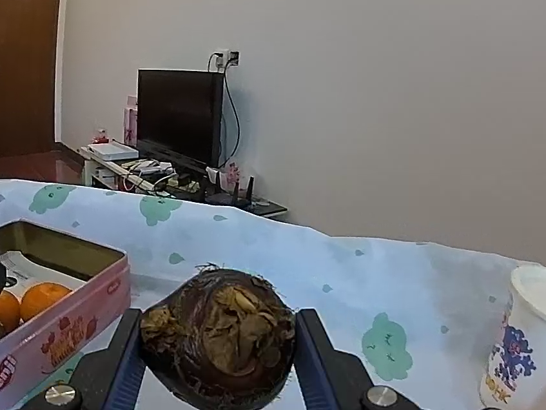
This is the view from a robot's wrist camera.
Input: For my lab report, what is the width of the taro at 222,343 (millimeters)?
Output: The span of the taro at 222,343 from edge to edge is 40 mm.
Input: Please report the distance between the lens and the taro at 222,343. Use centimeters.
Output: From where the picture was taken, the taro at 222,343 is about 10.0 cm away.
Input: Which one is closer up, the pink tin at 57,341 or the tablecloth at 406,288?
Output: The nearer to the camera, of the pink tin at 57,341 and the tablecloth at 406,288, is the pink tin.
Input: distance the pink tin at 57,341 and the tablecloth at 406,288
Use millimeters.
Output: Going straight from the pink tin at 57,341 to the tablecloth at 406,288 covers 290 mm.
